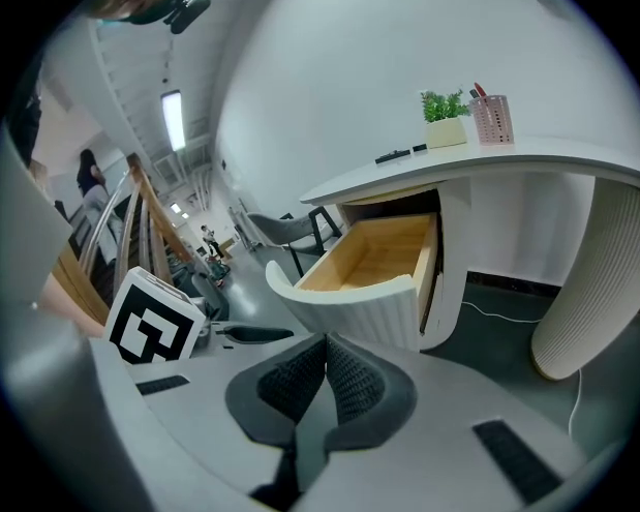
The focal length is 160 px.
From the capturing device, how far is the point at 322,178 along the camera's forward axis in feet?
3.69

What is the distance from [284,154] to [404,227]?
131.6 centimetres

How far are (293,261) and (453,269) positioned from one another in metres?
1.99

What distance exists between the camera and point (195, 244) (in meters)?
4.36

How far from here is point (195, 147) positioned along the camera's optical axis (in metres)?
2.20

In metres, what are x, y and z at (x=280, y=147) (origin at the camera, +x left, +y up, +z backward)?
(0.360, 0.972, -1.219)

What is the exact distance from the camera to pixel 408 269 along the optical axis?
1.139 feet

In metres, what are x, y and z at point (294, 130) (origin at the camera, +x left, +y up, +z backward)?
(0.205, 0.953, -0.997)

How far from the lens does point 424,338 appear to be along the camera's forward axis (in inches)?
20.49

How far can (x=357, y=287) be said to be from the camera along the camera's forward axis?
1.274 ft

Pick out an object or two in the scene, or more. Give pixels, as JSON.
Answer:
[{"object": "ribbed table leg", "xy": [592, 289]}]

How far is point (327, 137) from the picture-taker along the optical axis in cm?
86.2

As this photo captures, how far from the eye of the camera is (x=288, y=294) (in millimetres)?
184

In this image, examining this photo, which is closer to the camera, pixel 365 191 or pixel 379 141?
pixel 365 191

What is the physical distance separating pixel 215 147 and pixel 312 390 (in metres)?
3.65

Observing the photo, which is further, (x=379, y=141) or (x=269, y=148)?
(x=269, y=148)

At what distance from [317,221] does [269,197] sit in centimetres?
121.1

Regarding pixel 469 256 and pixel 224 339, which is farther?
pixel 469 256
